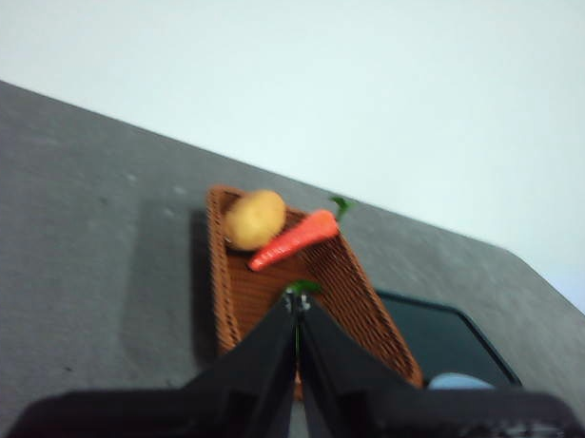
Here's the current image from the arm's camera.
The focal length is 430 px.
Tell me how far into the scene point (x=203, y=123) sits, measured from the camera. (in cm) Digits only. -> 77.4
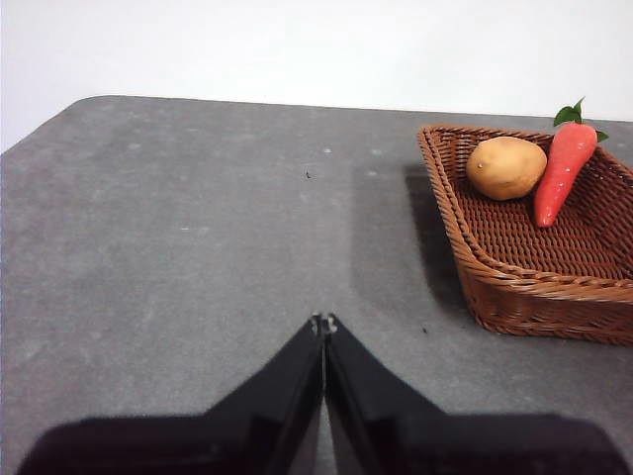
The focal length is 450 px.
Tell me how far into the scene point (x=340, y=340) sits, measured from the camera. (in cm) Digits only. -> 11.0
